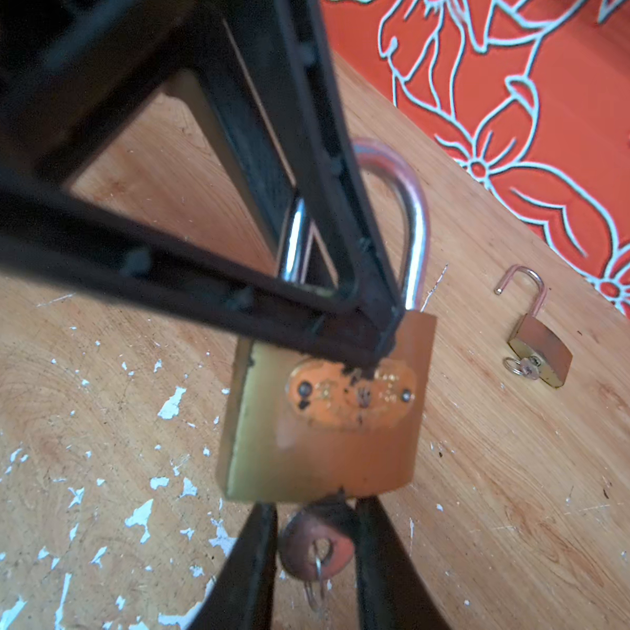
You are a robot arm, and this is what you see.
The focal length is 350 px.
Operator: For a straight-on approach to the padlock at 319,423, what lateral and vertical repositioning does the gripper need first in mm?
Robot: Right by 2 mm, then up by 36 mm
